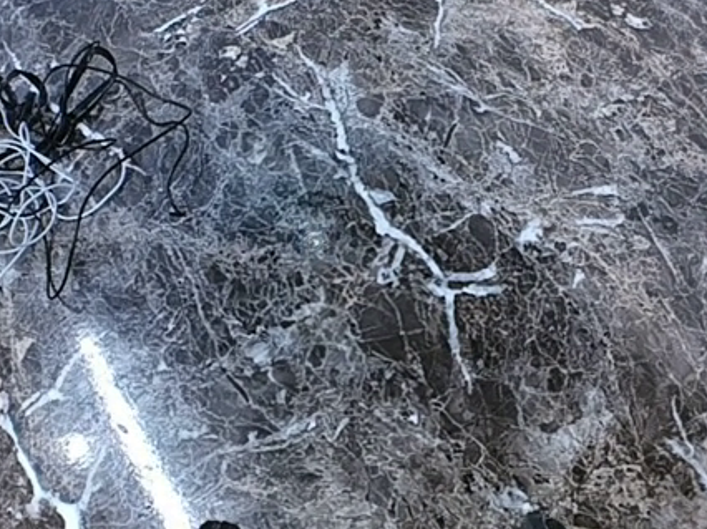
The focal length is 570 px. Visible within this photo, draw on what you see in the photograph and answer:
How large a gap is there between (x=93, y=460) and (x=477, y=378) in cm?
19.1

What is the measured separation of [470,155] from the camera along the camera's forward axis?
279mm

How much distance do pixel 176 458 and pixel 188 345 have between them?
0.181 ft

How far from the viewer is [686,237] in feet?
0.78

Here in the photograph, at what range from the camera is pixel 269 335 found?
0.26 meters

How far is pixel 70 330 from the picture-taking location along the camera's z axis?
11.34 inches

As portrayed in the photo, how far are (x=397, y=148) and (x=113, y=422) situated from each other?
20.1 cm

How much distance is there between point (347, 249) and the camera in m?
0.27

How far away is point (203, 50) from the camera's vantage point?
35.5 cm

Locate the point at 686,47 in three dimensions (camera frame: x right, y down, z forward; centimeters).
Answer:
(19.6, -12.9, 28.0)

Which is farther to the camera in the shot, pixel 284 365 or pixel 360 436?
pixel 284 365

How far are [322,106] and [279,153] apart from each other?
37 millimetres

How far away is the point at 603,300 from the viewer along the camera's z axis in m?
0.24

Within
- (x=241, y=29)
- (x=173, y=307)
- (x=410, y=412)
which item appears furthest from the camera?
(x=241, y=29)

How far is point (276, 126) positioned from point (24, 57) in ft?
0.92

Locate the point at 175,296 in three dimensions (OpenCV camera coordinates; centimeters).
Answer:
(-9.1, 1.6, 28.2)

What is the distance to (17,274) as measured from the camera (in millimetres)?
314

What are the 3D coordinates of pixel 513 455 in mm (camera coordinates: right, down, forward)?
(65, 78, 218)

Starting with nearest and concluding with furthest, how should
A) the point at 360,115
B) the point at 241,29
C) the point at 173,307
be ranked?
the point at 173,307 < the point at 360,115 < the point at 241,29

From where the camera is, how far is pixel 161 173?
1.041 ft

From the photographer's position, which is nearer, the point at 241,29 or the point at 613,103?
the point at 613,103

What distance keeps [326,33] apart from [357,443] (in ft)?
0.80

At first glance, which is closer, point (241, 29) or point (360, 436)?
point (360, 436)
